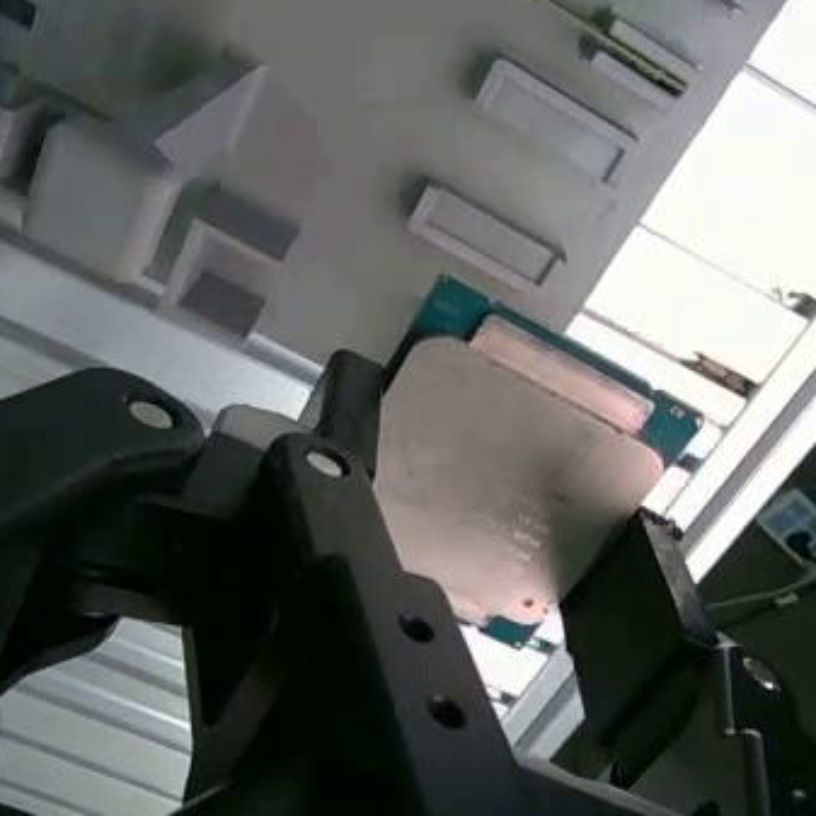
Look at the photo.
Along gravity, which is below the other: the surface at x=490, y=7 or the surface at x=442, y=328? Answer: The surface at x=490, y=7.
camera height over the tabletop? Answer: 357mm.
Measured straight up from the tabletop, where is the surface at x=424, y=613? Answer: 287mm.
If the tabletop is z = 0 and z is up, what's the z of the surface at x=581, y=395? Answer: 230mm.
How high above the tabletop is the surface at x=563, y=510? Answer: 232mm.
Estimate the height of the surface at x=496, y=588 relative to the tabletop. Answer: 232mm.
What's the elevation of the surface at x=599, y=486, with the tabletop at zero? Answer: 232mm.
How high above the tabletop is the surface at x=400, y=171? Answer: 0mm.
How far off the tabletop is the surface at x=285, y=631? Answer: 287mm.
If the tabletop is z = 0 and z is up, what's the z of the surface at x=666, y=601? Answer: 250mm.
